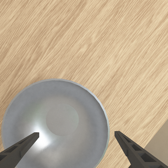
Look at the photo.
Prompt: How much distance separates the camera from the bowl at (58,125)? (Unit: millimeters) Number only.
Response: 240

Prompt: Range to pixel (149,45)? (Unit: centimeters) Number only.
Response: 24.3

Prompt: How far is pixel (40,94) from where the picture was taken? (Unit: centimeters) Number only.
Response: 21.9

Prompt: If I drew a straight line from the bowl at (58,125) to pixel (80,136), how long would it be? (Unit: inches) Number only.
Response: 2.1

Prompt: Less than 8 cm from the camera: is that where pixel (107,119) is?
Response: No.

